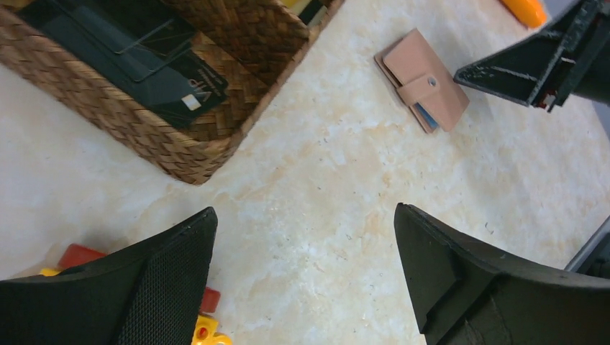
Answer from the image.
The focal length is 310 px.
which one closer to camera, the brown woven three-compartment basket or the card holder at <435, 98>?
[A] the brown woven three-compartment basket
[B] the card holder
[A]
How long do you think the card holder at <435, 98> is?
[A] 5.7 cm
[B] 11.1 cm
[B]
